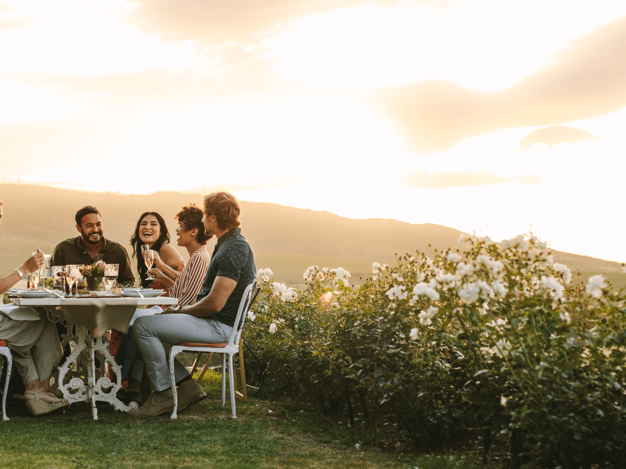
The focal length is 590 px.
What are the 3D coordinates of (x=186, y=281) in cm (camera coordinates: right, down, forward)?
(-92, 34, 427)

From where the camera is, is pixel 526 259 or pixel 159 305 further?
pixel 159 305

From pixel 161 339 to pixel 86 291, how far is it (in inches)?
23.6

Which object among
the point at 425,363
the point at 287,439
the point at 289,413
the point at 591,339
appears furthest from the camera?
the point at 289,413

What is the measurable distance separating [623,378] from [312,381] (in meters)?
2.03

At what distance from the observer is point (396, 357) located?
3254 mm

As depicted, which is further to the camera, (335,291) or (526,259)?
(335,291)

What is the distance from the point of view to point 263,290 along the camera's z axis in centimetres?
550

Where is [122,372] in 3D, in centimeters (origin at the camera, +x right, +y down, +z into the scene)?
(-142, 103, 439)

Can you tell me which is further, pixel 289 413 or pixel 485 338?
pixel 289 413

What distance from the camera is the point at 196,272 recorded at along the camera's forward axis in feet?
14.0

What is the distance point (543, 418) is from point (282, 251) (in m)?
42.7

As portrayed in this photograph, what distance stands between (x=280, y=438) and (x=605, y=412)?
1.90 meters

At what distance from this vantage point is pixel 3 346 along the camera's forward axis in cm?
384

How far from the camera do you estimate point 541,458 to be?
2469mm

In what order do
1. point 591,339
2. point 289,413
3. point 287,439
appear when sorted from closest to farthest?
1. point 591,339
2. point 287,439
3. point 289,413

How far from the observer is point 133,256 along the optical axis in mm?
4974

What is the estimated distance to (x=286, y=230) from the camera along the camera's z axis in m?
46.6

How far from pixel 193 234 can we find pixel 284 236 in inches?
1640

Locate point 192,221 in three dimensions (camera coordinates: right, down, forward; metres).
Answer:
(-0.94, -0.10, 4.62)

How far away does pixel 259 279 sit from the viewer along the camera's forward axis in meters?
5.90

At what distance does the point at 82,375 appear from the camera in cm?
425

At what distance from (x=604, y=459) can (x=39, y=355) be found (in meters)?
3.49
